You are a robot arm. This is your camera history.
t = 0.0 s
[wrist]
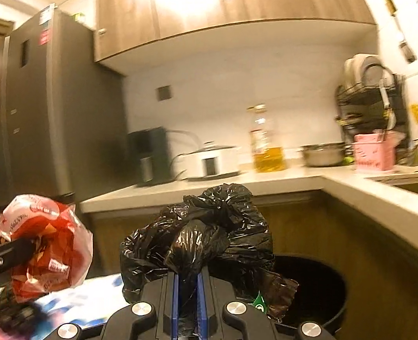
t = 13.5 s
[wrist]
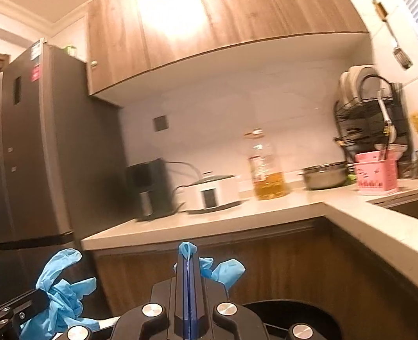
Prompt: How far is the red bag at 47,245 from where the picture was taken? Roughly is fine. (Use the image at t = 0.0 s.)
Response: 139 mm

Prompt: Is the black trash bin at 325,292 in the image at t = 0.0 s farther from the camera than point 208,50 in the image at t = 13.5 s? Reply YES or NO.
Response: NO

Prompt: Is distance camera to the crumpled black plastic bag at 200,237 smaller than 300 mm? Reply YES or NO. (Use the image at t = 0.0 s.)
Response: YES

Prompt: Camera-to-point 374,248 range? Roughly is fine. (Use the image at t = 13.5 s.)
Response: 358 mm

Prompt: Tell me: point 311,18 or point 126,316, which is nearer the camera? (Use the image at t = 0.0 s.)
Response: Point 126,316

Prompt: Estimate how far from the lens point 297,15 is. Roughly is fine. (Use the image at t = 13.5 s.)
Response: 971 mm

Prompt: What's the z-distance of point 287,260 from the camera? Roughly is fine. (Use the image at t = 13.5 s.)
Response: 780 mm

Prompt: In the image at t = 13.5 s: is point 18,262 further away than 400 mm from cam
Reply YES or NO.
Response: YES

